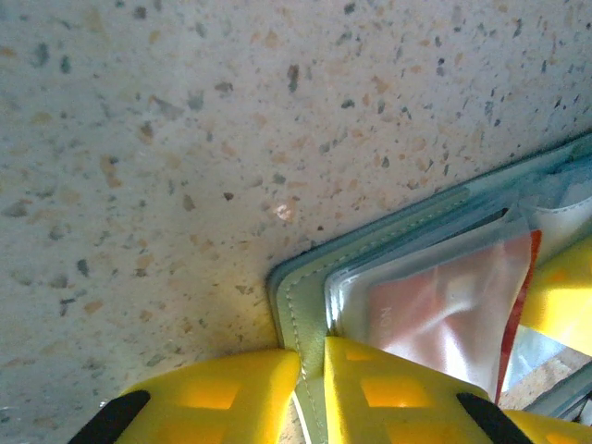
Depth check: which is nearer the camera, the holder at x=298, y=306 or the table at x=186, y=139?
The table.

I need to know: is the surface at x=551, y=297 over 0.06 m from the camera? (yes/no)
Yes.

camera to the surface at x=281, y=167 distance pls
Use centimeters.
~6.7 cm.

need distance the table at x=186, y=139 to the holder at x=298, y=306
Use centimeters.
~4.2 cm.

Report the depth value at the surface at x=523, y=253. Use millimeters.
~96 mm.

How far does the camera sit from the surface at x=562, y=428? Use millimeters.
~84 mm.

